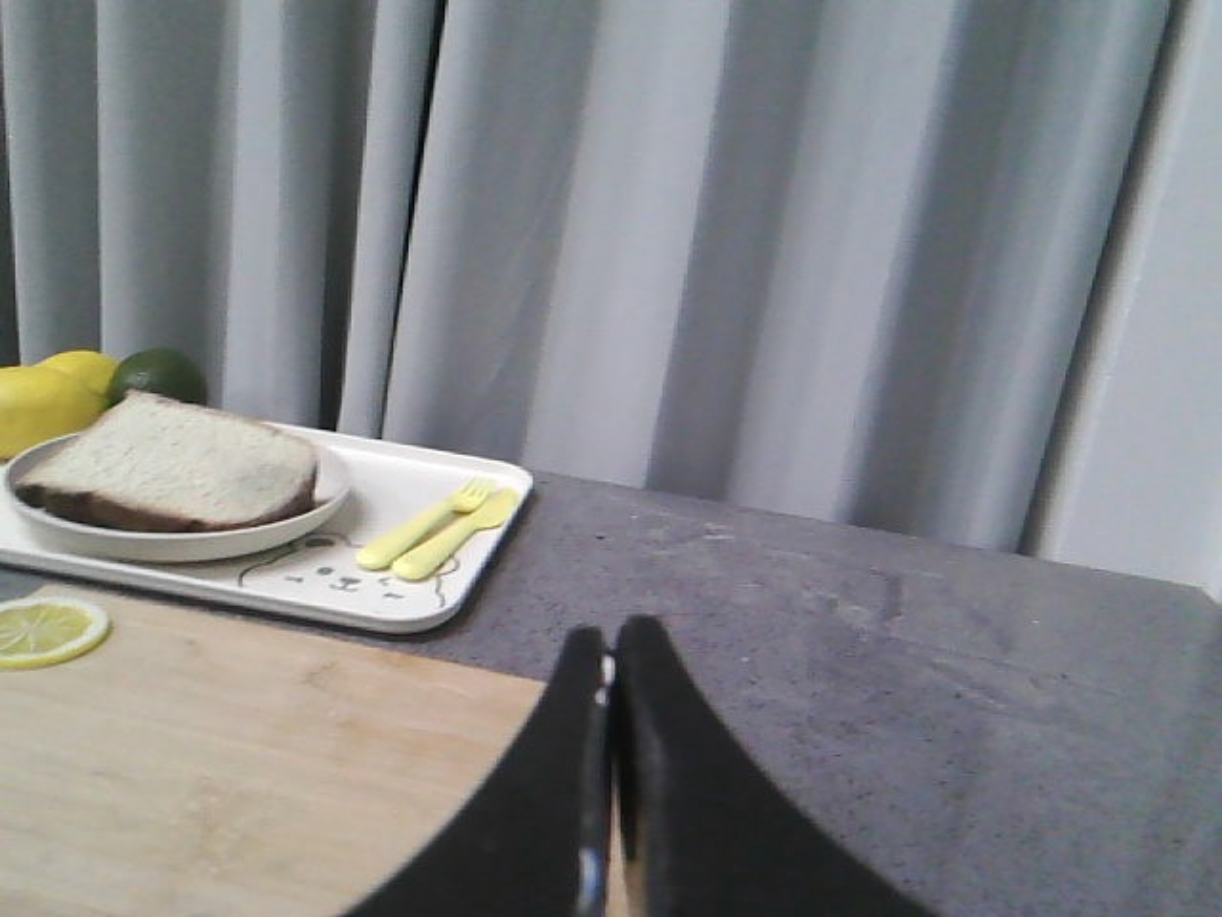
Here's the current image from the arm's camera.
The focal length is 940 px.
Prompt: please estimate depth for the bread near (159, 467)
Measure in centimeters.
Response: I'd say 54.2cm.

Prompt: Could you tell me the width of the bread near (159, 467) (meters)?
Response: I'd estimate 0.141m.

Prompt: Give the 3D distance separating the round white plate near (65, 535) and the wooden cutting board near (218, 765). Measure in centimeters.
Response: Approximately 21.5cm.

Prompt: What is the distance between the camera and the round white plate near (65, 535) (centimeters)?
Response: About 50.4cm from the camera.

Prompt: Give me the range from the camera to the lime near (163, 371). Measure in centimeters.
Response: About 67.7cm.

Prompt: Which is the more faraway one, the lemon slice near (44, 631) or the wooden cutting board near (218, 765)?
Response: My answer is the lemon slice.

